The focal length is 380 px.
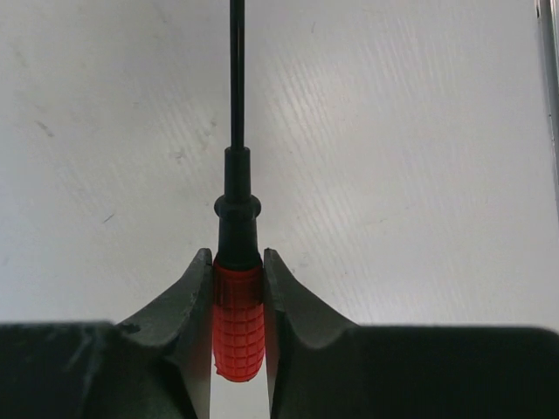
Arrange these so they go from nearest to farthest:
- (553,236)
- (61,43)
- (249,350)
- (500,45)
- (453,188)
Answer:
(249,350) → (61,43) → (500,45) → (453,188) → (553,236)

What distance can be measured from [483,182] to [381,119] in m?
0.08

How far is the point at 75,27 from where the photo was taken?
195 millimetres

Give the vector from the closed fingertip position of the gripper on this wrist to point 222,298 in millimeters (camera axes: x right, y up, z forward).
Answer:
(-4, -12, -20)

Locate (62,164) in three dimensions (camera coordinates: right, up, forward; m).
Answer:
(-0.134, 0.028, 0.221)

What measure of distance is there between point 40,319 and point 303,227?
0.20m

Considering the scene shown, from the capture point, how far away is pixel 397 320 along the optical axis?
0.29 m

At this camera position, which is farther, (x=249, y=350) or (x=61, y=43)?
(x=61, y=43)

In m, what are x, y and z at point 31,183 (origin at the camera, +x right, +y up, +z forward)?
(-0.156, 0.016, 0.222)

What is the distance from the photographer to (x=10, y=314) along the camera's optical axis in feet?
0.83

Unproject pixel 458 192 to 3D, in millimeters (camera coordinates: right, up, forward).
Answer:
(116, 11, 256)

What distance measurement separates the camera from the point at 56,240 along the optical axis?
0.24m

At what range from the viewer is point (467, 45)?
8.81 inches

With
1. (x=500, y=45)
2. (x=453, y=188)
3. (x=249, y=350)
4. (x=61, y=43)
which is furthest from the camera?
(x=453, y=188)

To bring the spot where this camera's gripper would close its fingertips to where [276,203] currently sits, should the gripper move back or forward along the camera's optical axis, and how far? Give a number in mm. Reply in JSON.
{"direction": "forward", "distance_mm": 96}

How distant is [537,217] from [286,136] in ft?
0.59

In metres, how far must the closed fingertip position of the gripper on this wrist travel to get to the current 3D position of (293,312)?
0.07

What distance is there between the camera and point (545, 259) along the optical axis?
282mm

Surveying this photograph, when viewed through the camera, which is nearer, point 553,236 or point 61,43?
point 61,43

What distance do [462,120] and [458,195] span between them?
4.9cm

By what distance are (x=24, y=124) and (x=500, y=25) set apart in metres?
0.28

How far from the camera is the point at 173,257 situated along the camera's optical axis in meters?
0.25

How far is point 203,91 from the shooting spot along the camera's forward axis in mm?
215

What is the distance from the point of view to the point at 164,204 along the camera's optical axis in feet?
0.78

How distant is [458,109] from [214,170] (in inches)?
5.98

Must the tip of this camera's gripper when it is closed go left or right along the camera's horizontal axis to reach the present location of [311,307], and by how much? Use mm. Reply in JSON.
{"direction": "right", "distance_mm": 23}

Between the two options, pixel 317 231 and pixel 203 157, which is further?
pixel 317 231
